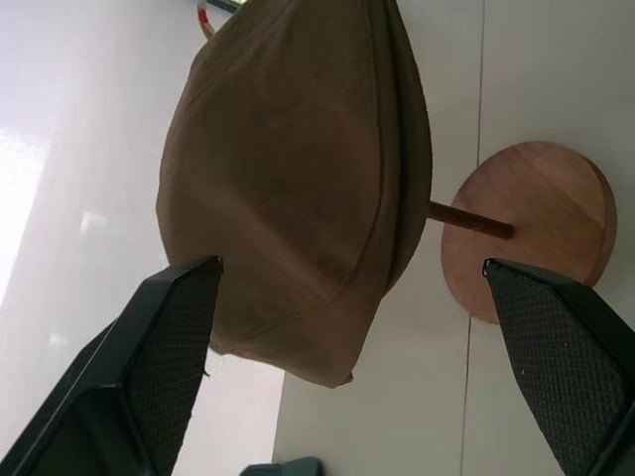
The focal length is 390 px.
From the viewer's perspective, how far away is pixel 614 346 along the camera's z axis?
62 millimetres

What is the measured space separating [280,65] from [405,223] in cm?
8.5

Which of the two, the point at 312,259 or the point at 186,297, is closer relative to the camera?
the point at 186,297

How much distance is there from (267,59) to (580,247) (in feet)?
0.668

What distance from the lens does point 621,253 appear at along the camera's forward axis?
0.214 m

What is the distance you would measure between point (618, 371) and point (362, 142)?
4.09 inches

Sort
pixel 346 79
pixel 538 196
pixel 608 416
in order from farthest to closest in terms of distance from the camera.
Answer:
pixel 538 196
pixel 346 79
pixel 608 416

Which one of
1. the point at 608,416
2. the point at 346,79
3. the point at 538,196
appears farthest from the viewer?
the point at 538,196

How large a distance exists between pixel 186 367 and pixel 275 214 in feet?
0.299

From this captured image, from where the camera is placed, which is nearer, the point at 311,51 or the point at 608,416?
the point at 608,416

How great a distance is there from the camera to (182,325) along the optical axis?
7.5 centimetres

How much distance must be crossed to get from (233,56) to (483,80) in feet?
0.859

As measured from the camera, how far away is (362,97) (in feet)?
0.465

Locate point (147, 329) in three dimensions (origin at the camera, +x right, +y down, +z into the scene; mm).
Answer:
(-28, 15, 64)

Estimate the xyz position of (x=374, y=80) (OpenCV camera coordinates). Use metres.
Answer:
(0.021, -0.057, 0.139)

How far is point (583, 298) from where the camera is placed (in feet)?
0.236

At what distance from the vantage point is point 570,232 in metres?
0.235

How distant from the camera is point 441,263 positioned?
0.332 meters

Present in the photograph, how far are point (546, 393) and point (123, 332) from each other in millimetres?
81

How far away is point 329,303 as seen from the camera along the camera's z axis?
159mm

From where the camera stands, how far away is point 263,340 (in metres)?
0.181

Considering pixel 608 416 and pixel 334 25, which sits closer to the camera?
pixel 608 416

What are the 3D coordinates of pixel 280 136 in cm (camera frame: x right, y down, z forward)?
(-1.5, -4.4, 16.3)
